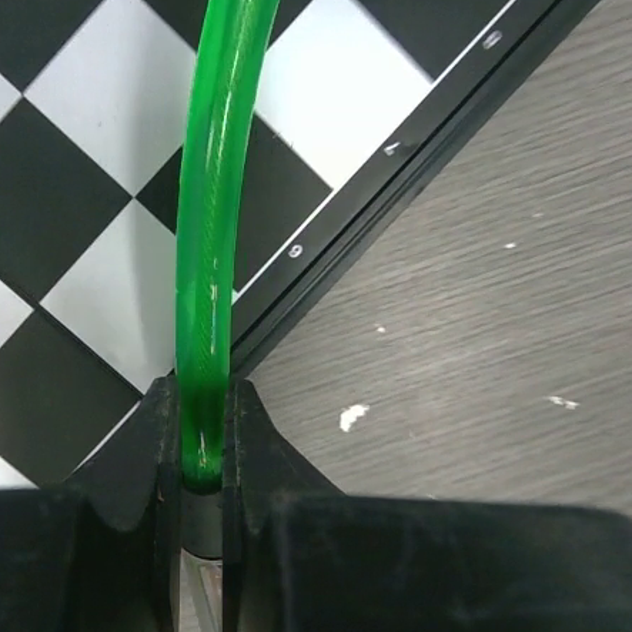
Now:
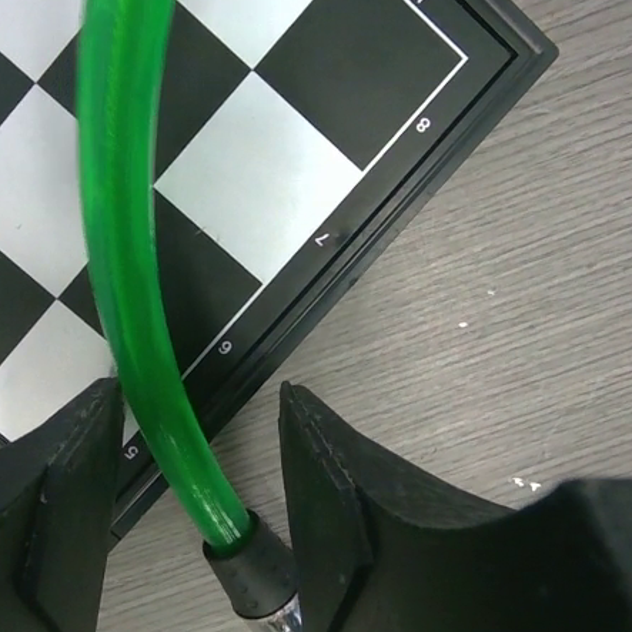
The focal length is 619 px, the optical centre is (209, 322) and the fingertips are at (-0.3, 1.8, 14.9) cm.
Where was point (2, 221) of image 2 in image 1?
[83, 119]
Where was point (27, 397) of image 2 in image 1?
[99, 296]
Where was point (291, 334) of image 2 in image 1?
[357, 243]
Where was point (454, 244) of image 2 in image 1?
[506, 167]
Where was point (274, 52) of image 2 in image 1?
out of view
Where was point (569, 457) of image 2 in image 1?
[605, 377]
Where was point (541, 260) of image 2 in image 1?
[586, 185]
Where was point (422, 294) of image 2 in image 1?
[474, 214]
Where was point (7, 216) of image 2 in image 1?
[89, 113]
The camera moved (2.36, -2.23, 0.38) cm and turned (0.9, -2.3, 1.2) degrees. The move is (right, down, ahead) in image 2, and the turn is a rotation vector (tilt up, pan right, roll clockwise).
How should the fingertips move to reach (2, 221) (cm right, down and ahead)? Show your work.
Same point in image 1: (83, 119)
Lens distortion: small
With the camera's turn undone = (83, 119) rotated by (-0.9, 2.3, -1.2) degrees = (105, 134)
Shift in x = 105 - 2 = 103 px
Pixels from centre = 105 - 209 = -104 px
Depth = (focal length * move right - pixels from centre * move ahead) / shift = (619 * 2.36 - (-104) * 0.38) / 103 = (1460.84 - (-39.52)) / 103 = 1500.36 / 103 = 14.6 cm
Right of the camera = (x - centre x) * depth / focal length = (2 - 209) * 14.6 / 619 = -4.9 cm
Down from the camera = (y - centre y) * depth / focal length = (221 - 322) * 14.6 / 619 = -2.4 cm
From the fingertips = (right, down, depth) - fingertips = (-4.9, -2.4, 14.6) - (-0.3, 1.8, 14.9) = (-4.6, -4.2, -0.3) cm
If I closed now, would that point be between the fingertips? no
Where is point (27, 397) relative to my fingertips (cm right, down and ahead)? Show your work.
Same point in image 1: (99, 296)
Lens distortion: small
With the camera's turn undone = (99, 296) rotated by (-0.9, 2.3, -1.2) degrees = (124, 308)
Shift in x = 124 - 27 = 97 px
Pixels from centre = 124 - 209 = -85 px
Depth = (focal length * move right - pixels from centre * move ahead) / shift = (619 * 2.36 - (-85) * 0.38) / 97 = (1460.84 - (-32.3)) / 97 = 1493.14 / 97 = 15.4 cm
Right of the camera = (x - centre x) * depth / focal length = (27 - 209) * 15.4 / 619 = -4.5 cm
Down from the camera = (y - centre y) * depth / focal length = (397 - 322) * 15.4 / 619 = 1.9 cm
From the fingertips = (right, down, depth) - fingertips = (-4.5, 1.9, 15.4) - (-0.3, 1.8, 14.9) = (-4.2, 0.1, 0.5) cm
If I closed now, would that point be between the fingertips? maybe
